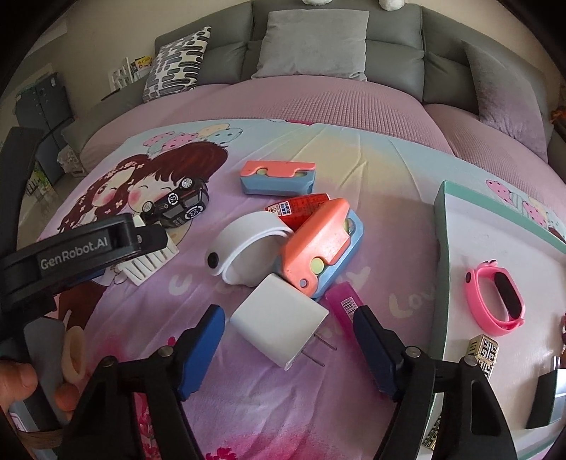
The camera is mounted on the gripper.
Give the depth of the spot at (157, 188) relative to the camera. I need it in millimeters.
Approx. 226 mm

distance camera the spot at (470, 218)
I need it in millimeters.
Approx. 157 mm

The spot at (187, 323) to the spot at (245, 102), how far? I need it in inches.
Approx. 19 in

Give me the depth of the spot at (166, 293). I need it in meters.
Approx. 0.15 m

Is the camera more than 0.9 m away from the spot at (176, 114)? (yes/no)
No

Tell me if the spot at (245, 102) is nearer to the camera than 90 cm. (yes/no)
Yes

